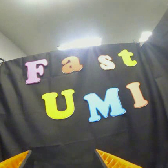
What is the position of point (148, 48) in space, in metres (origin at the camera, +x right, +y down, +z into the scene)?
(0.821, -0.518, 1.413)

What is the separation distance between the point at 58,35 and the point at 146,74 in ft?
6.574

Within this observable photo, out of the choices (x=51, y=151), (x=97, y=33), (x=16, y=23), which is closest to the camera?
(x=51, y=151)

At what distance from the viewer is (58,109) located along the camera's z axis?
44.01 inches

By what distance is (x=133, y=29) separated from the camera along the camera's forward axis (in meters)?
2.543

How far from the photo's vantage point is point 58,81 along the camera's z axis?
1.288 metres

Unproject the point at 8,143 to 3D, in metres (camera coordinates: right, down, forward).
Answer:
(-0.649, 0.587, 0.863)

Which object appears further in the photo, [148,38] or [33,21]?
[33,21]

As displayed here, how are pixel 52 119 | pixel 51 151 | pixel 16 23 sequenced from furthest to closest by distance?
pixel 16 23 → pixel 52 119 → pixel 51 151

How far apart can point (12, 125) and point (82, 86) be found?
0.785 meters

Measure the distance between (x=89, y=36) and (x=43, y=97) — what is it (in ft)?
7.034

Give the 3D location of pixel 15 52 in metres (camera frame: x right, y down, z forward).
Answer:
(-1.319, -0.765, 2.242)

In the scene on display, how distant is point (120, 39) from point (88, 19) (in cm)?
102.9

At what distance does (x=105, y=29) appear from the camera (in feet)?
8.381

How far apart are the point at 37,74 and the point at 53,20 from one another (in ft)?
4.735

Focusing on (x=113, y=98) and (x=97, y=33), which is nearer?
(x=113, y=98)

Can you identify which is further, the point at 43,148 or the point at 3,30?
the point at 3,30

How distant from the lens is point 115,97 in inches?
46.41

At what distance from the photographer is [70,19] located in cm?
213.0

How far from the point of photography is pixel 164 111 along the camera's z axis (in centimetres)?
103.5

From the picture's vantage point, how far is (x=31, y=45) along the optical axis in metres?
2.616

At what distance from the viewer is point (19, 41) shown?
2374 mm

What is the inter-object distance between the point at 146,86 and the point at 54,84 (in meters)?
0.956
